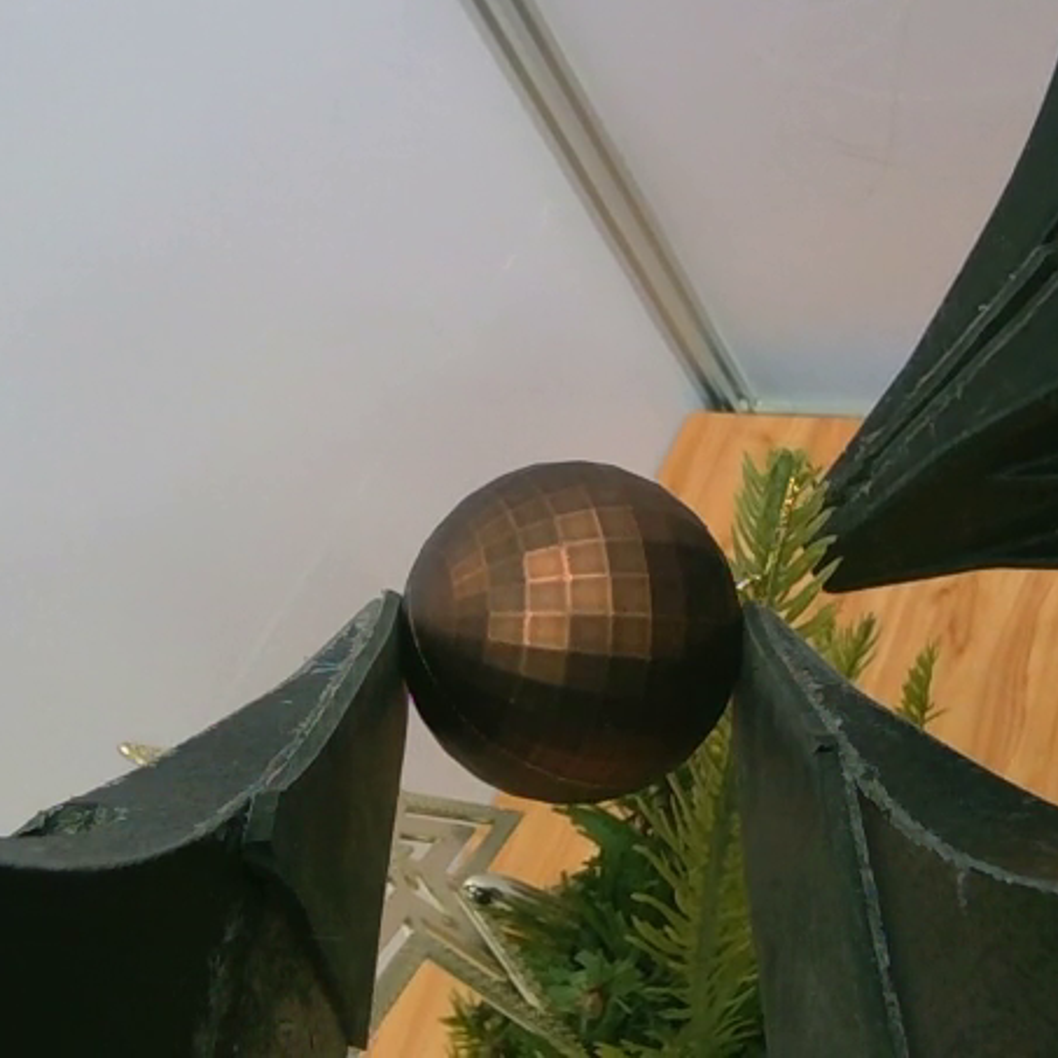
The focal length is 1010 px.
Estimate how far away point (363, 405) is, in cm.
61.3
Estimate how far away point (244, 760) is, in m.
0.088
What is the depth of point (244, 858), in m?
0.068
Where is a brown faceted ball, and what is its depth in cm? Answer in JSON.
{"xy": [575, 615], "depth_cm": 12.4}
